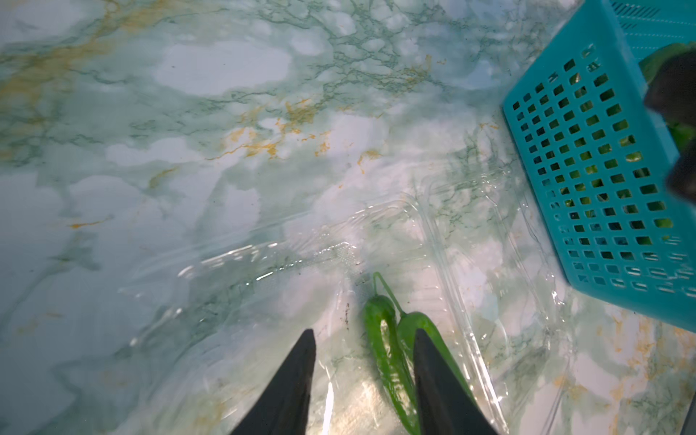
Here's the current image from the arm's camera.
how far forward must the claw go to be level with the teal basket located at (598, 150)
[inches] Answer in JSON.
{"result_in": 4.4}
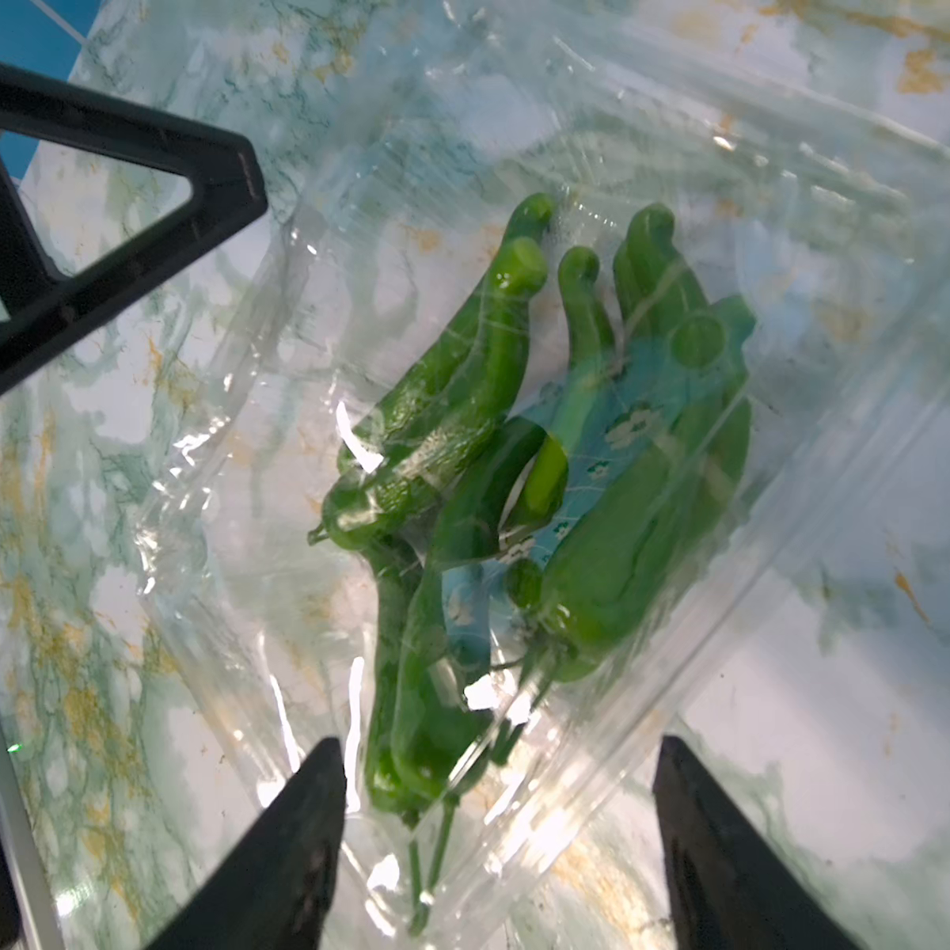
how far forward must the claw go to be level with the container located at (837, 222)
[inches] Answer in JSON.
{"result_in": 3.4}
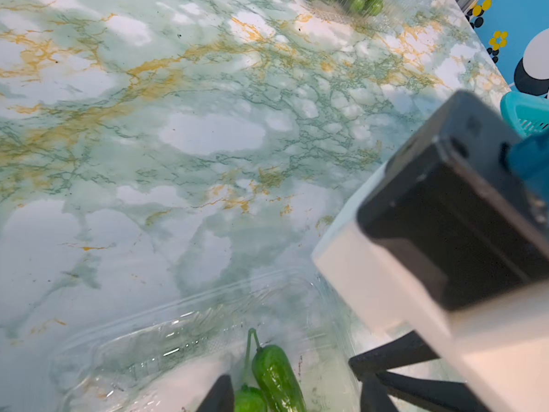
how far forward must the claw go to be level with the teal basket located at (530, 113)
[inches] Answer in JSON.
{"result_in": 9.0}
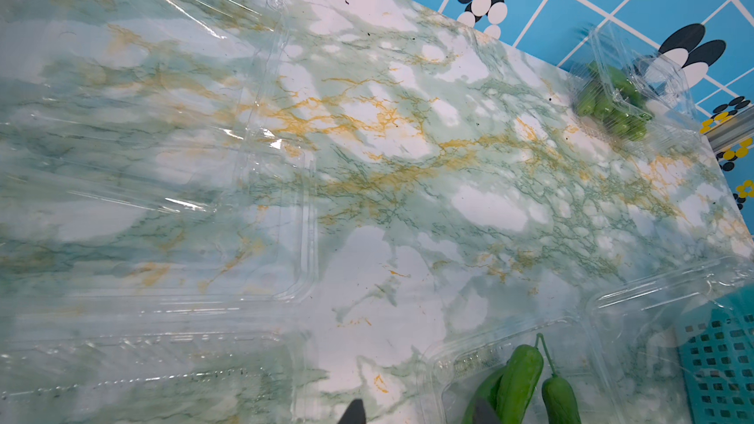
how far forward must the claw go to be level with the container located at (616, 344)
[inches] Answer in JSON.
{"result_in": 6.3}
